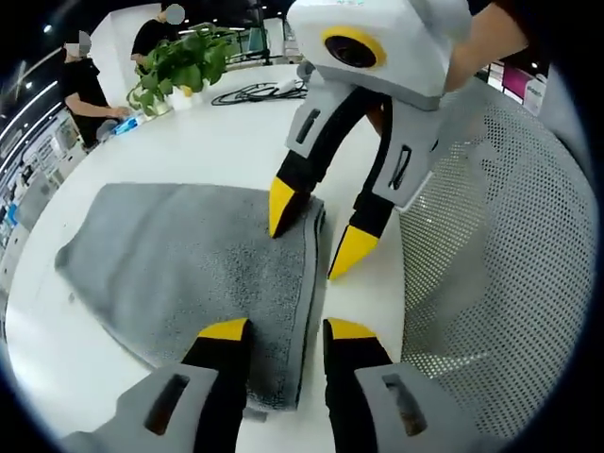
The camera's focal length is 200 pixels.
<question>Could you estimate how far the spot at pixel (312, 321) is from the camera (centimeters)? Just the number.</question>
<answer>13</answer>
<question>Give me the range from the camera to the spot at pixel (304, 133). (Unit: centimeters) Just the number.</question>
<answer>12</answer>
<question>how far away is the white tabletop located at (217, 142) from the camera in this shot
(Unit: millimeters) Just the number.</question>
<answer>301</answer>
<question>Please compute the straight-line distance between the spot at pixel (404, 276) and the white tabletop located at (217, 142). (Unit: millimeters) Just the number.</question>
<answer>331</answer>
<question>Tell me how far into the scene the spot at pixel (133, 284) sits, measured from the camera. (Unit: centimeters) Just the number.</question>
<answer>14</answer>
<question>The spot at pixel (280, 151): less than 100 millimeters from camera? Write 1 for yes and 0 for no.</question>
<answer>0</answer>
